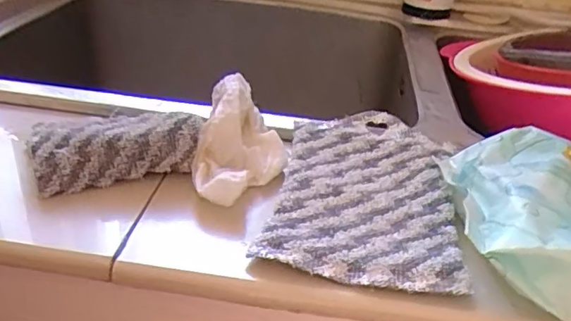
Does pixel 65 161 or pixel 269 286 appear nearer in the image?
pixel 269 286

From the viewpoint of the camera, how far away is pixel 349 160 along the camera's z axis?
0.948 ft

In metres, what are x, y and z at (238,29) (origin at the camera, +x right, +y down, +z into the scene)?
(-0.060, -0.167, 0.675)

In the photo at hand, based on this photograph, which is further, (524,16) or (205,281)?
(524,16)

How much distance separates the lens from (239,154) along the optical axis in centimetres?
26.3

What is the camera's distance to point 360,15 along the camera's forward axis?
61.0 centimetres

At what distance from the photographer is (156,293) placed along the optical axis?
22.6 cm

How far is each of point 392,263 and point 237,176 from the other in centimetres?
8.1

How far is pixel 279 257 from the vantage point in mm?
219

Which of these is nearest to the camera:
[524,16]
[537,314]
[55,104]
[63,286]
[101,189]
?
[537,314]

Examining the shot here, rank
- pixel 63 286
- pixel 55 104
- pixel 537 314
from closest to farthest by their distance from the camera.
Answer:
pixel 537 314 < pixel 63 286 < pixel 55 104

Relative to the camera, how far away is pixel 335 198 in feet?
0.853

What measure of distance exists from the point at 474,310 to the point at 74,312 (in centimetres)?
17.5

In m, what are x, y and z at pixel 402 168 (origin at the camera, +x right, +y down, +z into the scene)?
(0.063, 0.004, 0.285)

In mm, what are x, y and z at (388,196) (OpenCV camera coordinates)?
(52, 18, 265)

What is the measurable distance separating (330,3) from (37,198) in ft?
1.476

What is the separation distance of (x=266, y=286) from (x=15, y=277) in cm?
11.2

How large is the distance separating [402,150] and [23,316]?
210mm

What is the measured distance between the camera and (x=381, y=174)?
28.2 centimetres

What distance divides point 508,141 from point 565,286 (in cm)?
8.8

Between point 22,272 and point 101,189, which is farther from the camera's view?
point 101,189

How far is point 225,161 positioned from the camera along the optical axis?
0.262 meters

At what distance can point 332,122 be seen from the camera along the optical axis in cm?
31.3
